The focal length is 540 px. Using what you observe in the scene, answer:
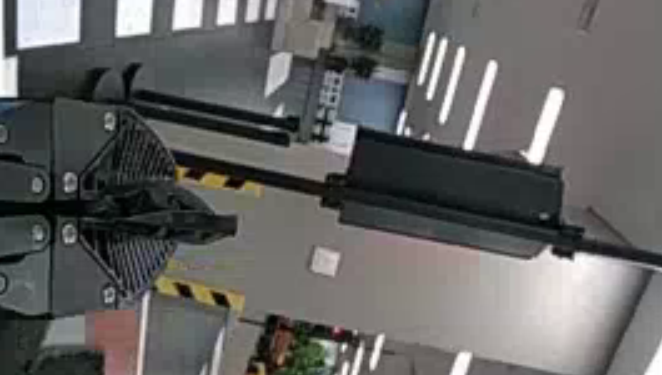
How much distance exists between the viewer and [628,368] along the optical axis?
8.219ft

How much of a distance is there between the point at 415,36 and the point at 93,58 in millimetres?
12773

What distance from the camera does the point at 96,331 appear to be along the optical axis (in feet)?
10.06

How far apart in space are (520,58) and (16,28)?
480.9 centimetres

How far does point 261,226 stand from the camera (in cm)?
259.0

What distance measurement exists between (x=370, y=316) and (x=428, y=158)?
1182mm

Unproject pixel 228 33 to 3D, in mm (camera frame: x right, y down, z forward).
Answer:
(-838, -1260, 4506)

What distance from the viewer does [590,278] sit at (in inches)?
100.77

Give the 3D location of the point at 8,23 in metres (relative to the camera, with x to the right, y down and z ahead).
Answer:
(-1.042, -0.529, 1.784)

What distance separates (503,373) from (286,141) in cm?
266.0

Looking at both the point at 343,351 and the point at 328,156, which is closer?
the point at 328,156

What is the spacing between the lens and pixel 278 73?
294.69 inches

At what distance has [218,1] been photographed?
4.03 metres

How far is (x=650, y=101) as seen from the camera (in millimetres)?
2892

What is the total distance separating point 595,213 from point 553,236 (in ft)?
5.48

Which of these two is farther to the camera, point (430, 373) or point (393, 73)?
point (393, 73)

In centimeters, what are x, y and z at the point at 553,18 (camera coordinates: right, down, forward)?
(198.8, -150.9, 482.1)

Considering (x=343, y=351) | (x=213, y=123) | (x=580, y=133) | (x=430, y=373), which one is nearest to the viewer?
(x=213, y=123)

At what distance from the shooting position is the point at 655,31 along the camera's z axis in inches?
118.54

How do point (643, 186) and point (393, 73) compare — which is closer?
point (643, 186)

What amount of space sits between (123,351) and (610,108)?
3.38 m

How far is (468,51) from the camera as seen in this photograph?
8.28 metres

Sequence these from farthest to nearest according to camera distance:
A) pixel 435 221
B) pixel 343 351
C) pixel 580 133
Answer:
1. pixel 343 351
2. pixel 580 133
3. pixel 435 221
